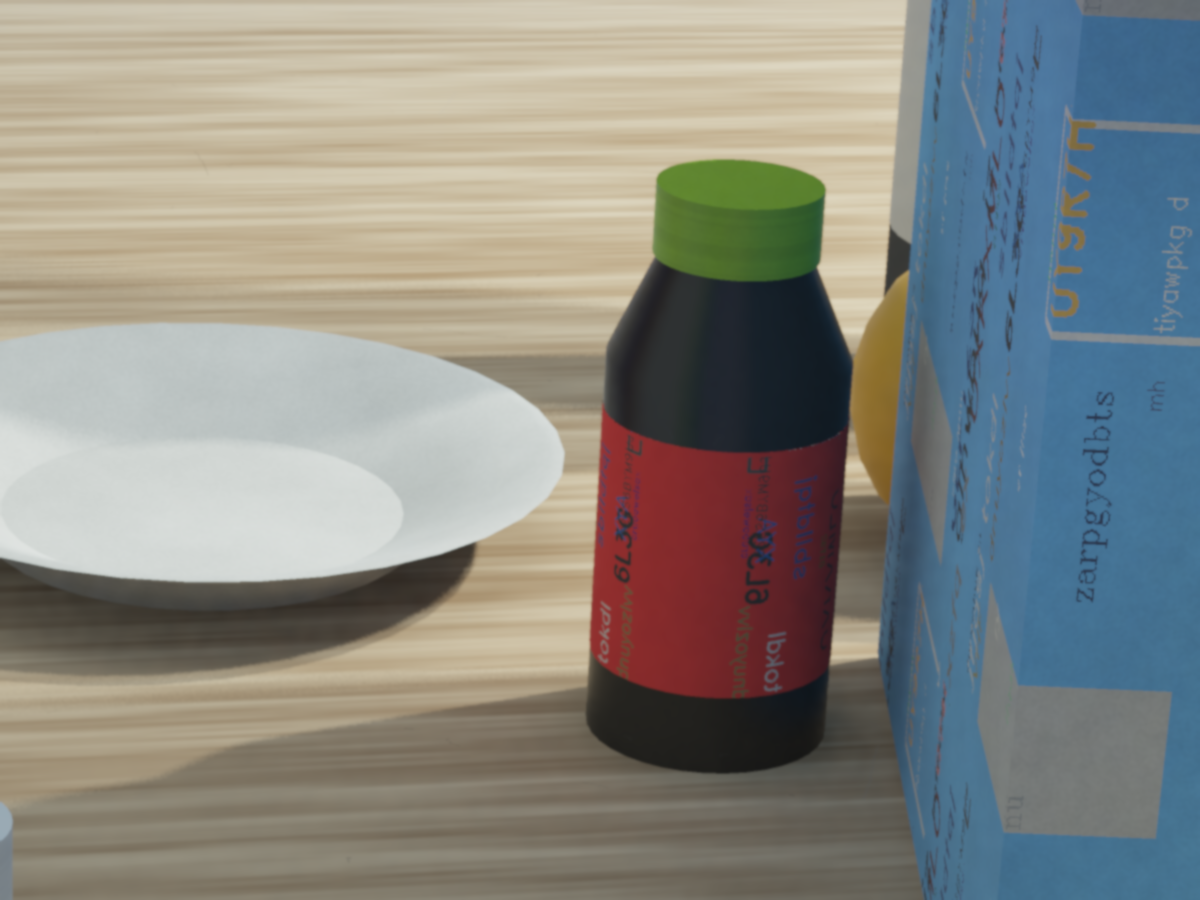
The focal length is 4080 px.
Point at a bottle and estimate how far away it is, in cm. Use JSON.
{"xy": [721, 480], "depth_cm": 71.5}
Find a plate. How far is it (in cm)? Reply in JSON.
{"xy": [250, 462], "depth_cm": 85.7}
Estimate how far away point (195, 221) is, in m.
1.02
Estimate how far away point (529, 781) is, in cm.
72.8
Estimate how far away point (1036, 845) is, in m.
0.59
